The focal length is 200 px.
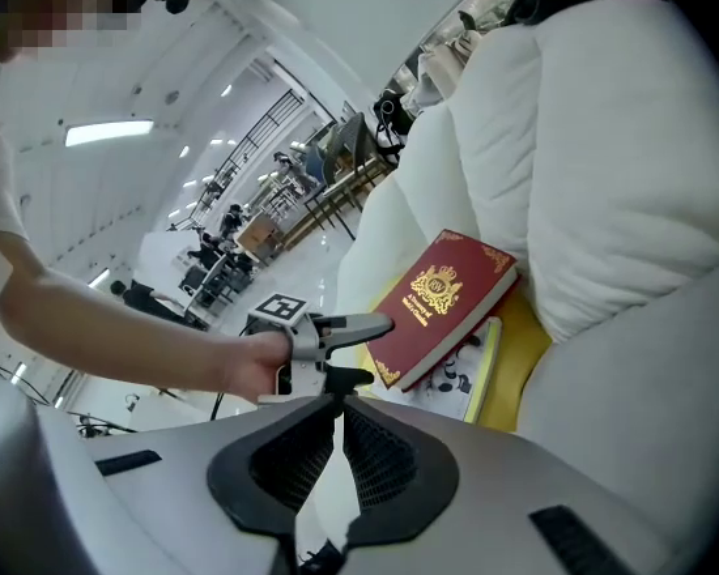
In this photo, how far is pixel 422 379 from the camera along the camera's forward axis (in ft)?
1.00

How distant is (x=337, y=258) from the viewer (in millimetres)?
1508

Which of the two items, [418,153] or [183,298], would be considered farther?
[183,298]

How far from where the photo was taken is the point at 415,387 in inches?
12.21

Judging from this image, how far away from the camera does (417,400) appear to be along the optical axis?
29.7 cm

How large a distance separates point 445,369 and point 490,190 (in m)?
0.29

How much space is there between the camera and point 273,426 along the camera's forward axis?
6.1 centimetres

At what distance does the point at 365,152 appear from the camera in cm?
98.6

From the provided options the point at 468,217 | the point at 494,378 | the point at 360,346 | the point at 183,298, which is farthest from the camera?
the point at 183,298

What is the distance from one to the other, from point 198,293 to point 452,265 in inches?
194.54

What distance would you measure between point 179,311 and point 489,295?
524.4 centimetres

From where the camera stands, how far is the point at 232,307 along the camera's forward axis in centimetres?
350.8

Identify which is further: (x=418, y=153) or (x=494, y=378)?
(x=418, y=153)

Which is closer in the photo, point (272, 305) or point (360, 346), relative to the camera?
point (272, 305)

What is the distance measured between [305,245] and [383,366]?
2.40 m

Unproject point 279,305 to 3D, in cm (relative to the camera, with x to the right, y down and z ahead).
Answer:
(-10.4, 2.2, 24.2)

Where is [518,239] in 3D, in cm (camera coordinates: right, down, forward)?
(23.0, -7.1, 24.7)

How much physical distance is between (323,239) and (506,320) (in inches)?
78.96

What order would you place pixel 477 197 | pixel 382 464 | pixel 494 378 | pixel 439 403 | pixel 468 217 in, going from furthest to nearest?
pixel 468 217 → pixel 477 197 → pixel 439 403 → pixel 494 378 → pixel 382 464

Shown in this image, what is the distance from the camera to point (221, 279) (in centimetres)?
360.1

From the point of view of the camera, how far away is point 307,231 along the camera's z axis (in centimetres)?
284.5

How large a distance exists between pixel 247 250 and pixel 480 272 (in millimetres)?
3536

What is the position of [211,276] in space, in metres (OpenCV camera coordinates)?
(-2.929, -0.256, 3.300)
